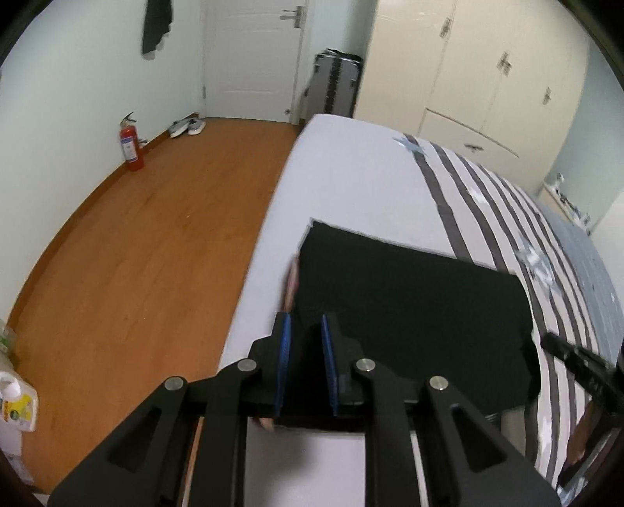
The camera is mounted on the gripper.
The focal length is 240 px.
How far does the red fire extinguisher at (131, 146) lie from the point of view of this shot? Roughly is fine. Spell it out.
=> One hundred five centimetres
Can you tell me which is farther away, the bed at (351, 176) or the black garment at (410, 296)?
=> The bed
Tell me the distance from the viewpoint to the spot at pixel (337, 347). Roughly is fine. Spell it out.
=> Eight centimetres
